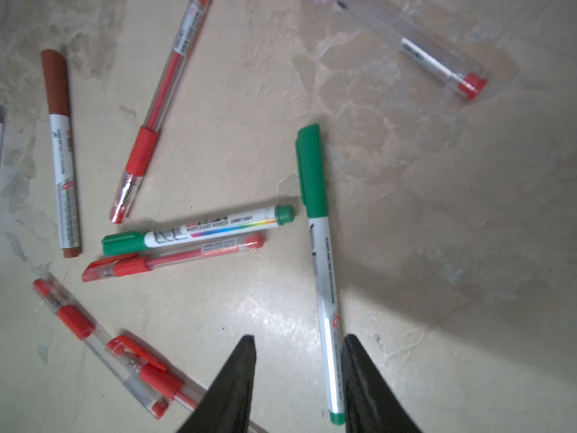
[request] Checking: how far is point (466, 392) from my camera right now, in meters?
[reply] Maybe 0.111 m.
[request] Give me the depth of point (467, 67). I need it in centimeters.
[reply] 10.1 cm or so.
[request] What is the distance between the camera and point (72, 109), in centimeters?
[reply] I'd estimate 19.4 cm.
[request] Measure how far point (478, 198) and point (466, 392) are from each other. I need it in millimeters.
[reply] 85 mm
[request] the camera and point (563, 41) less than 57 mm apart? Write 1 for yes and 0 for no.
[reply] 0
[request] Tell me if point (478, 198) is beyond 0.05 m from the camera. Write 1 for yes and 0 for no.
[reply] 1
